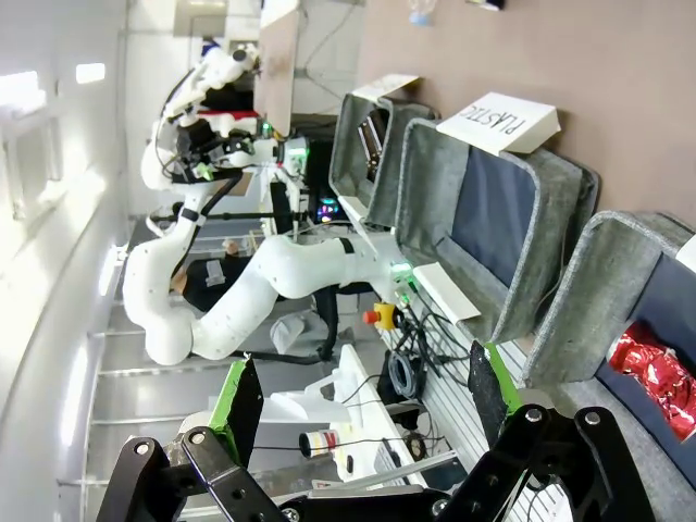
Q: What is the distance between the camera and the point at (x=463, y=137) in mm?
A: 434 millimetres.
Q: Judging from the image, how far is the point at (x=623, y=197) from the point at (x=480, y=122) in mm?
A: 189 millimetres.
Q: From where this photo was taken, how far away is the point at (x=623, y=197) in mm?
A: 338 millimetres.
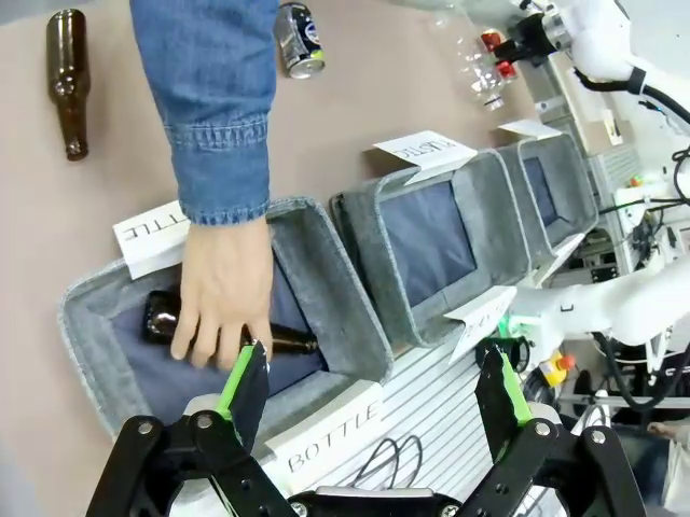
Q: What is the distance between the camera and the point at (x=647, y=360) in mm?
A: 1542 millimetres.
Q: Judging from the image, how far is the point at (x=647, y=360) from the point at (x=292, y=271) in mm?
A: 2001 millimetres.
Q: From where this photo was taken, how far away is the point at (x=661, y=172) in mm?
A: 1904 millimetres.
